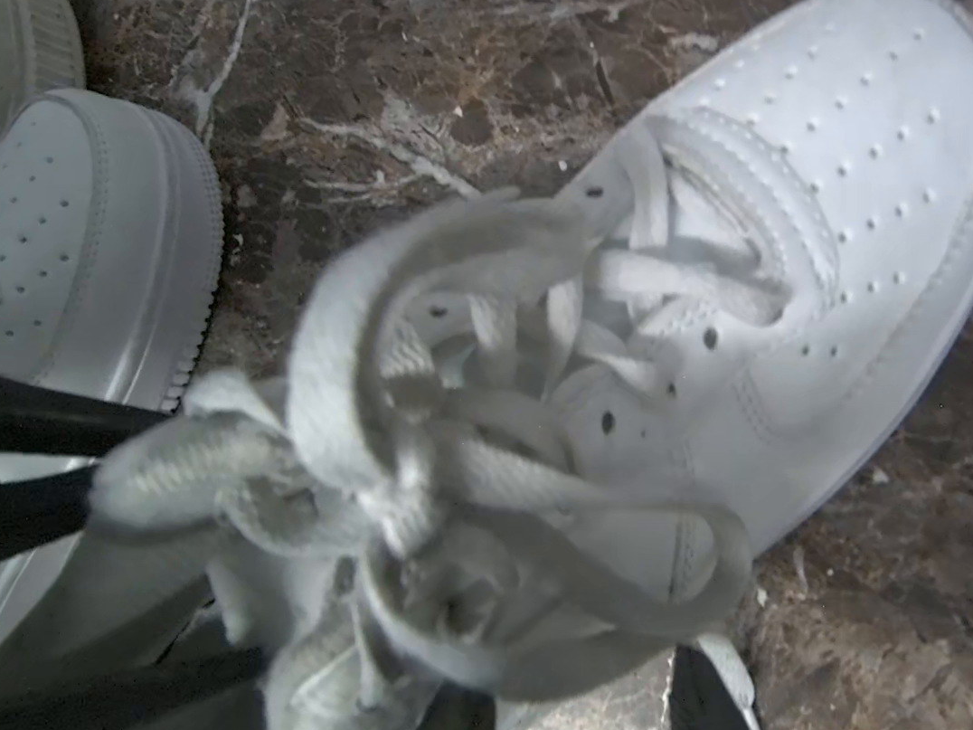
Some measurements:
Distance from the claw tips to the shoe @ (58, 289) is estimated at 20 cm.
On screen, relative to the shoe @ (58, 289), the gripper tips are lower.
